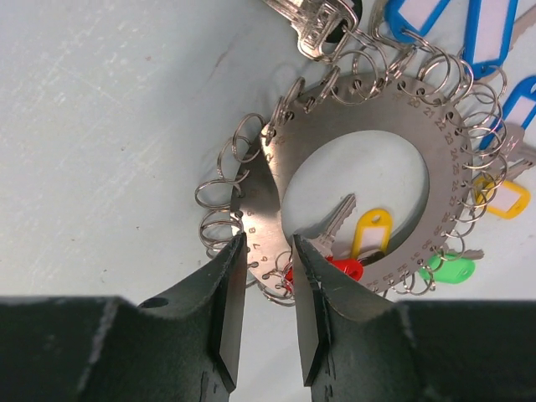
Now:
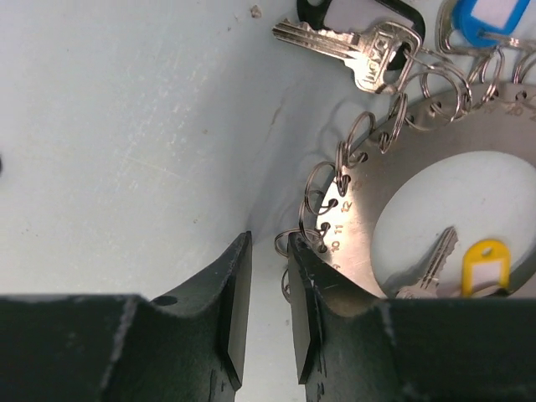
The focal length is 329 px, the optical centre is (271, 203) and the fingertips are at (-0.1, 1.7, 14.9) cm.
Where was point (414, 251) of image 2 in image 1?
[319, 210]
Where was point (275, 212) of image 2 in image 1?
[204, 153]
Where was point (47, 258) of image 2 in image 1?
out of view
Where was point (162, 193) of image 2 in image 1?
[92, 112]
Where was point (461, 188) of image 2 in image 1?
[365, 161]
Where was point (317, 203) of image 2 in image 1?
[243, 150]
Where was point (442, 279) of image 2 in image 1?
[337, 237]
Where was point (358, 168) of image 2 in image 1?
[285, 125]
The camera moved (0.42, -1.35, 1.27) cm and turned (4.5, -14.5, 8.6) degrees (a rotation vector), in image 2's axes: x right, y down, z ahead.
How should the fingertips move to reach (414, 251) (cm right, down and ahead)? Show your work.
Match in image 1: (319, 210)
Lens distortion: small
With the camera's turn undone = (319, 210) rotated by (-4.5, 14.5, -8.6) degrees = (412, 223)
Disparity in y = 223 - 251 = -28 px
Pixels from centre = 223 - 203 = 20 px
Depth = (focal length × move down - pixels from centre × move ahead) / disparity = (329 × (-1.35) - 20 × 1.27) / (-28) = (-444.15 - 25.4) / (-28) = -469.55 / (-28) = 16.8 cm
Right of the camera = (x - centre x) × depth / focal length = (414 - 271) × 16.8 / 329 = 7.3 cm
Down from the camera = (y - centre y) × depth / focal length = (251 - 203) × 16.8 / 329 = 2.5 cm
Offset = (right, down, depth) - fingertips = (7.3, 2.5, 16.8) - (-0.1, 1.7, 14.9) = (7.4, 0.8, 1.9) cm
Would closing now pinch that exact spot? no
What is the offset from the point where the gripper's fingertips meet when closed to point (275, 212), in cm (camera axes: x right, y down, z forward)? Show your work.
Match in image 1: (204, 153)
Lens distortion: small
With the camera's turn undone = (204, 153) rotated by (-4.5, 14.5, -8.6) degrees = (284, 184)
Disparity in y = 184 - 212 = -28 px
Pixels from centre = 184 - 203 = -19 px
Depth = (focal length × move down - pixels from centre × move ahead) / disparity = (329 × (-1.35) - (-19) × 1.27) / (-28) = (-444.15 - (-24.13)) / (-28) = -420.02 / (-28) = 15.0 cm
Right of the camera = (x - centre x) × depth / focal length = (275 - 271) × 15.0 / 329 = 0.2 cm
Down from the camera = (y - centre y) × depth / focal length = (212 - 203) × 15.0 / 329 = 0.4 cm
Offset = (right, down, depth) - fingertips = (0.2, 0.4, 15.0) - (-0.1, 1.7, 14.9) = (0.3, -1.3, 0.1) cm
Would closing now pinch that exact spot? maybe
